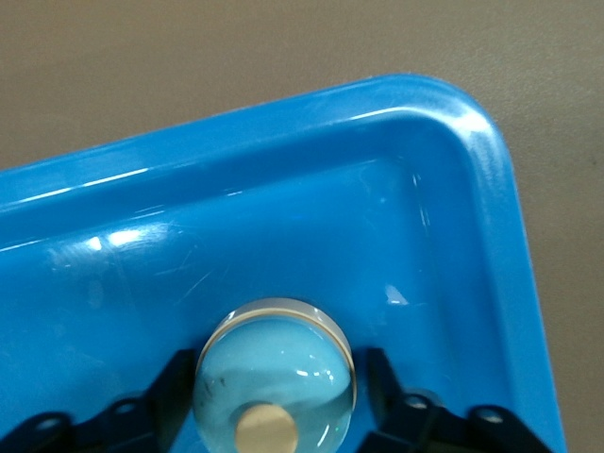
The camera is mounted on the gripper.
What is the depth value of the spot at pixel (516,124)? 146 millimetres
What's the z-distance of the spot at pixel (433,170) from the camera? 134 millimetres
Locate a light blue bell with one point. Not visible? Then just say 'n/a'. (276,369)
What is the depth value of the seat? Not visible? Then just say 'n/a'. n/a
